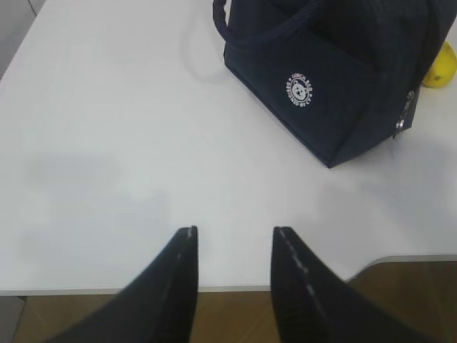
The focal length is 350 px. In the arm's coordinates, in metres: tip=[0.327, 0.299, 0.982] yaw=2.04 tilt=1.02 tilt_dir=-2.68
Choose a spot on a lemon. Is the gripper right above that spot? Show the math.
Lemon: at (442, 68)
Spot straight below the gripper: below the picture
Offset right in the picture ~ 0.235 m
Offset up in the picture ~ 0.275 m
Picture right, in the arm's axes = (cos(yaw), sin(yaw)) = (cos(2.04), sin(2.04)) = (-0.452, 0.892)
Picture up, in the arm's axes = (-sin(yaw), cos(yaw)) = (-0.892, -0.452)
Move = offset right * picture right + offset up * picture up = 0.235 * (-0.452, 0.892) + 0.275 * (-0.892, -0.452) = (-0.352, 0.085) m
Goal = tip + move = (0.327, 0.299) + (-0.352, 0.085) = (-0.025, 0.384) m
Length of the move = sqrt((-0.352)**2 + 0.085**2) = 0.362 m
Lined up (within 0.02 m)? 0.362 >= 0.02, so no
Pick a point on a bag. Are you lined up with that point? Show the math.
Bag: at (335, 79)
Spot straight below the gripper: below the picture
Offset right in the picture ~ 0.086 m
Offset up in the picture ~ 0.184 m
Picture right, in the arm's axes = (cos(yaw), sin(yaw)) = (cos(2.04), sin(2.04)) = (-0.452, 0.892)
Picture up, in the arm's axes = (-sin(yaw), cos(yaw)) = (-0.892, -0.452)
Move = offset right * picture right + offset up * picture up = 0.086 * (-0.452, 0.892) + 0.184 * (-0.892, -0.452) = (-0.203, -0.006) m
Goal = tip + move = (0.327, 0.299) + (-0.203, -0.006) = (0.124, 0.293) m
Length of the move = sqrt((-0.203)**2 + (-0.006)**2) = 0.203 m
Lined up (within 0.02 m)? 0.203 >= 0.02, so no
